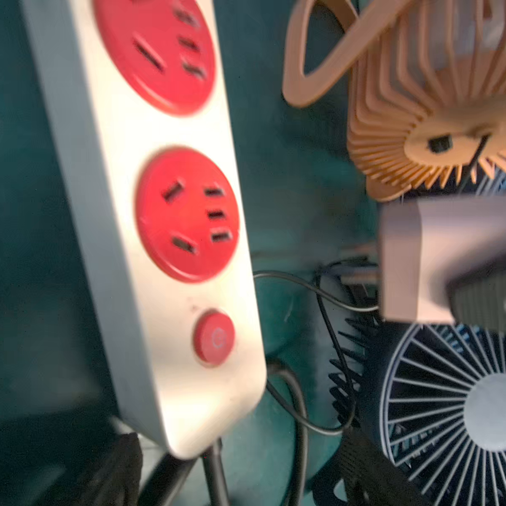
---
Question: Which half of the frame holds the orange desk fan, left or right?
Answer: right

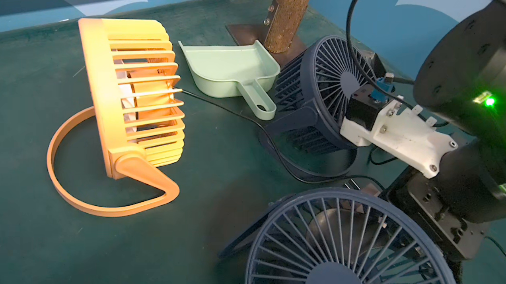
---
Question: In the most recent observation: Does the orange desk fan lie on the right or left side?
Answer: left

